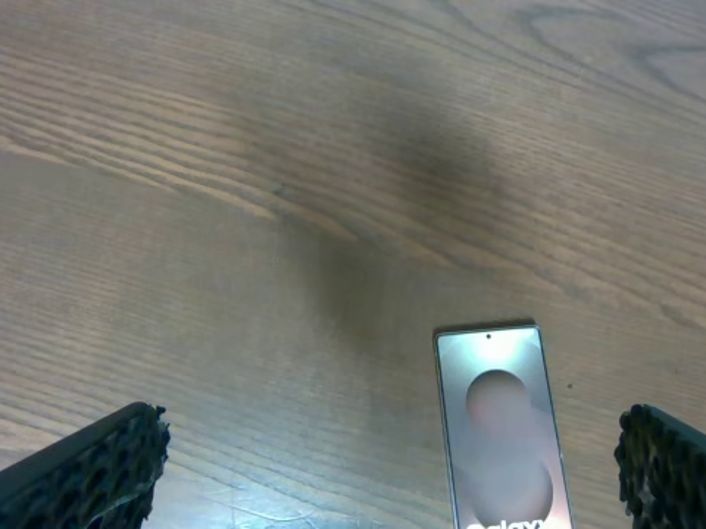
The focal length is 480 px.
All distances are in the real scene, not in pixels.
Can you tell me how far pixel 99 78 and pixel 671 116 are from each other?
1.589 feet

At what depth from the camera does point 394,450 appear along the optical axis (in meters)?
0.315

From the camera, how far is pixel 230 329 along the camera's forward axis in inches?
13.24

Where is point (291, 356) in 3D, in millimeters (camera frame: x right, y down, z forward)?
(-41, 63, 332)

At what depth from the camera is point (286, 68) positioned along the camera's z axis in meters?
0.401

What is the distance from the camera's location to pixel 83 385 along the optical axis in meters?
0.324

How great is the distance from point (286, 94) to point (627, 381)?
34.5 cm

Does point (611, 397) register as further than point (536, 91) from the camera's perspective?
No

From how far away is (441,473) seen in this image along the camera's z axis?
12.25 inches

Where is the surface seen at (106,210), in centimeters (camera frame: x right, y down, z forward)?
(-17.6, -3.9, 36.0)

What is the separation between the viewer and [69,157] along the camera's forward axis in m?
0.371

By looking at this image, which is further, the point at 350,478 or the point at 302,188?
the point at 302,188

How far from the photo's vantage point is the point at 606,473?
0.313 meters

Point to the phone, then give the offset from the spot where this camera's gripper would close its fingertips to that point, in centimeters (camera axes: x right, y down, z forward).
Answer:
[500, 426], offset (9.2, 7.5, 21.8)

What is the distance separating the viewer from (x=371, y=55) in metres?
0.409

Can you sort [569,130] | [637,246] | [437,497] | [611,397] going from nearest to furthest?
[437,497], [611,397], [637,246], [569,130]

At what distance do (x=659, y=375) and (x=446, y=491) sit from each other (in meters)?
0.181

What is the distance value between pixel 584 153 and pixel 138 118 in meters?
0.360
